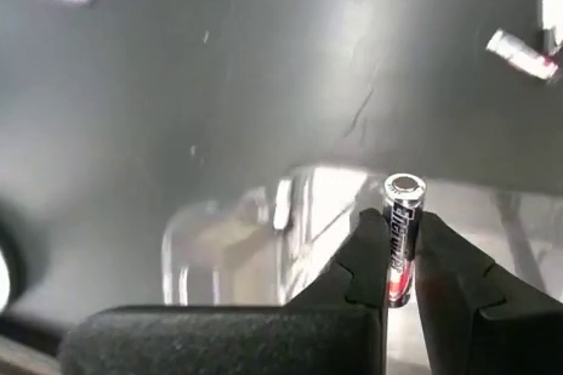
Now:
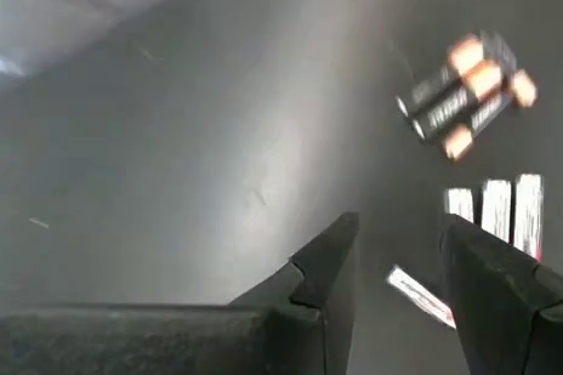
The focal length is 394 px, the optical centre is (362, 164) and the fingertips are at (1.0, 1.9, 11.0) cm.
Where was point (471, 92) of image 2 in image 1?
out of view
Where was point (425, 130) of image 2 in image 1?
out of view
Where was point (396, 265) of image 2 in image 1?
[498, 28]
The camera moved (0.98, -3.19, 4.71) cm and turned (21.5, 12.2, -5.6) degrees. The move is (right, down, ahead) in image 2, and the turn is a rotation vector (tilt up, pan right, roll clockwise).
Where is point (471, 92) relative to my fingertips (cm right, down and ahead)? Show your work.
Match in image 1: out of view, so can't triangulate
Depth: about 19.1 cm
Right of the camera = (x - centre x) * depth / focal length = (471 - 362) * 19.1 / 394 = 5.3 cm
Down from the camera = (y - centre y) * depth / focal length = (92 - 164) * 19.1 / 394 = -3.5 cm
Offset = (right, down, depth) - fingertips = (5.3, -3.5, 19.1) - (1.0, 1.9, 11.0) = (4.3, -5.4, 8.1) cm
Between the fingers? no
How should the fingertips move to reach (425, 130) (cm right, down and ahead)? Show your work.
Match in image 1: out of view, so can't triangulate
Depth: about 19.4 cm
Right of the camera = (x - centre x) * depth / focal length = (425 - 362) * 19.4 / 394 = 3.1 cm
Down from the camera = (y - centre y) * depth / focal length = (130 - 164) * 19.4 / 394 = -1.7 cm
Offset = (right, down, depth) - fingertips = (3.1, -1.7, 19.4) - (1.0, 1.9, 11.0) = (2.1, -3.6, 8.4) cm
Between the fingers? no
